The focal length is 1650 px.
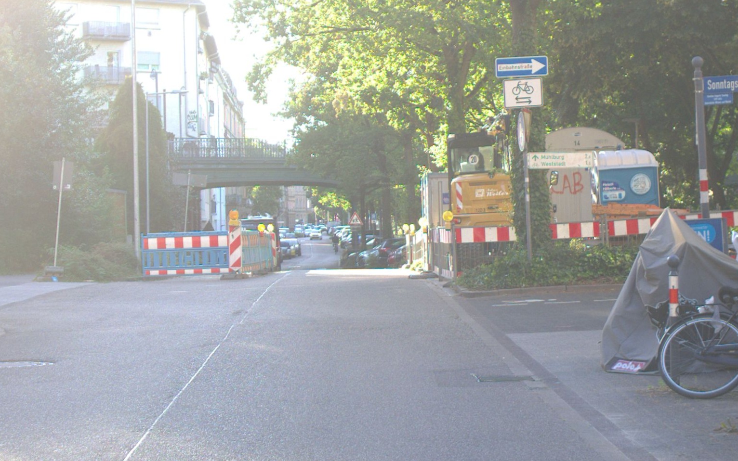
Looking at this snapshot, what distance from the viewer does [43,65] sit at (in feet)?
142

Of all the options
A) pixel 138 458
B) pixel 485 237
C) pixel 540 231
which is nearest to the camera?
pixel 138 458

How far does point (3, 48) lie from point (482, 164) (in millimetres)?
15613

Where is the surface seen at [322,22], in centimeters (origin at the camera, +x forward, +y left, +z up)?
(4052, 113, 509)

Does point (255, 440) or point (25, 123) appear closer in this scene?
point (255, 440)

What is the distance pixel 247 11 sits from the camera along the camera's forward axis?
40298mm

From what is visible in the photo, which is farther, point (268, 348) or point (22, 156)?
point (22, 156)

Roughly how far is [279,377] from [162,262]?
27586 millimetres

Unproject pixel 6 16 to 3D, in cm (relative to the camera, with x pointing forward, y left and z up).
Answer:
(4246, 937, 549)

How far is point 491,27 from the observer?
3576 centimetres

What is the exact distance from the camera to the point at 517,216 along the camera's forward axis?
31.0 metres

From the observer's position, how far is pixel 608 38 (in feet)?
139

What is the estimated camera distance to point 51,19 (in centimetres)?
4637

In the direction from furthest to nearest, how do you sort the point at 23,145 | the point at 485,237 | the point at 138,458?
the point at 23,145
the point at 485,237
the point at 138,458

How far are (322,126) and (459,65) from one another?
37479 millimetres

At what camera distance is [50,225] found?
4762 centimetres

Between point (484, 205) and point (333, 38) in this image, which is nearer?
point (484, 205)

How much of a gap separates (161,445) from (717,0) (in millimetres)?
33503

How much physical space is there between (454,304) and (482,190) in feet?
26.0

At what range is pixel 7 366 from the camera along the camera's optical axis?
1645 centimetres

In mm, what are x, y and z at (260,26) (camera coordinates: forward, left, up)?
(40574, 2666, 4985)

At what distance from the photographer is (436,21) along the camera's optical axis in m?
37.3

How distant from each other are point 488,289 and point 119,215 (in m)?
29.0
